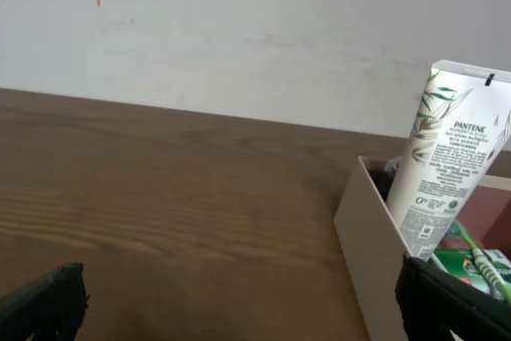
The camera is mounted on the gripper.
How far past the fingertips, in the pointing direction, is the green toothbrush? 0.153 m from the fingertips.
How far past the fingertips, in the pointing direction, is the white tube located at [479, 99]? 0.152 m from the fingertips.
Is the green toothbrush further left than the gripper is? Reply YES or NO. NO.
